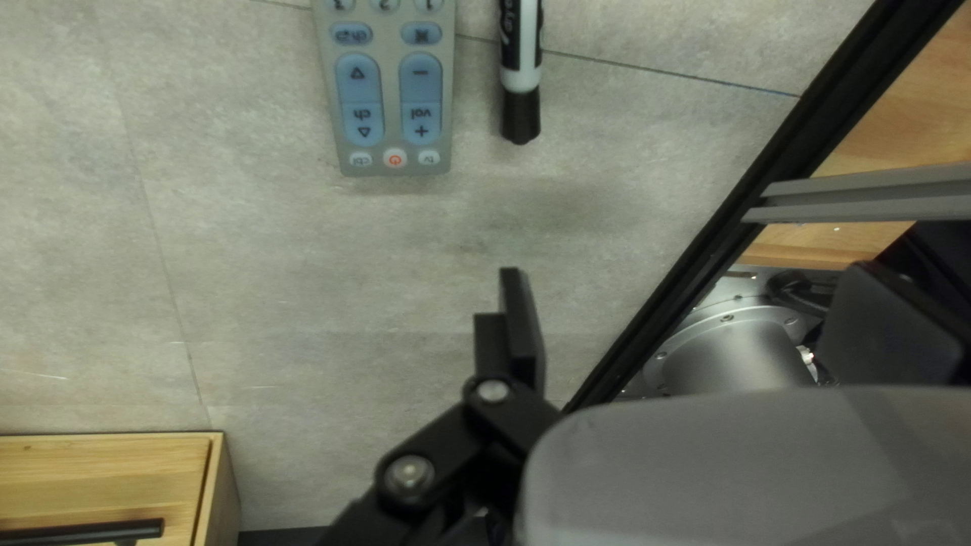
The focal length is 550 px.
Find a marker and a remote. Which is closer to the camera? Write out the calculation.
Marker: pixel (521, 88), depth ≈ 21.4 cm
Remote: pixel (386, 38), depth ≈ 18.6 cm
Comparison: 18.6 < 21.4
Answer: remote
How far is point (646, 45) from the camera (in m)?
0.224
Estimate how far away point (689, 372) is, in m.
0.390
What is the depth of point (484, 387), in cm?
10.7
